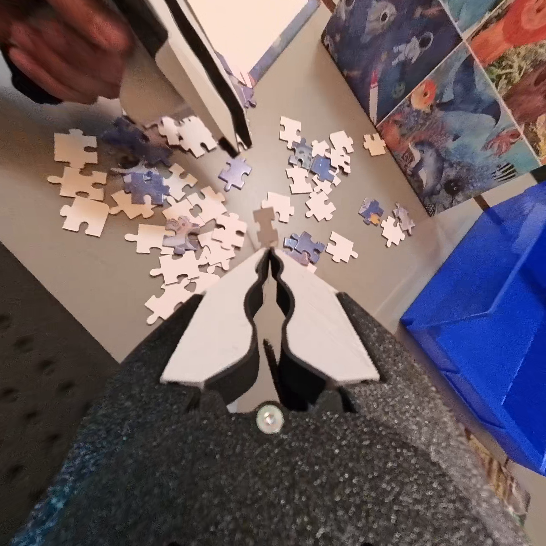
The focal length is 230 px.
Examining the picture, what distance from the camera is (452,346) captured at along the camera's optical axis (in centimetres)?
23.1

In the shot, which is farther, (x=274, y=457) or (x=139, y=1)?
(x=139, y=1)

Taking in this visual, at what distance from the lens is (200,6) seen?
0.27 metres

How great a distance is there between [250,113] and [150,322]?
10.05 inches

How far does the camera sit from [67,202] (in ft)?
0.65

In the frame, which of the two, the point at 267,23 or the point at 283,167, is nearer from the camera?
the point at 283,167

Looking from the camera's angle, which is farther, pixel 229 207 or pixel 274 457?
pixel 229 207

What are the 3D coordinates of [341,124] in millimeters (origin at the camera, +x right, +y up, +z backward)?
(92, 201, -310)

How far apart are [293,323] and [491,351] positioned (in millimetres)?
385

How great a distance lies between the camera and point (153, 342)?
7.5 centimetres

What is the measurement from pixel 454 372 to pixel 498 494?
188mm

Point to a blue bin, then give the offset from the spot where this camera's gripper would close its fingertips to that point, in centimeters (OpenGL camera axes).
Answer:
(487, 325), offset (30.3, -8.9, -17.0)

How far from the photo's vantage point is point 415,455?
46 millimetres

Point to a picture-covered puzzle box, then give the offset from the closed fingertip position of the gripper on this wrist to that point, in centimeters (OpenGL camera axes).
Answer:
(443, 88), offset (19.4, 19.4, -10.8)

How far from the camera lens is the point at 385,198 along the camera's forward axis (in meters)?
0.31

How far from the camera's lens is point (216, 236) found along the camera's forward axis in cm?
22.9

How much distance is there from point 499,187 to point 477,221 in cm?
11.1

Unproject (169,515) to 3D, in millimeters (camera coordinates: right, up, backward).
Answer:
(-18, -41, -39)

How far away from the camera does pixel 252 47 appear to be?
286 mm
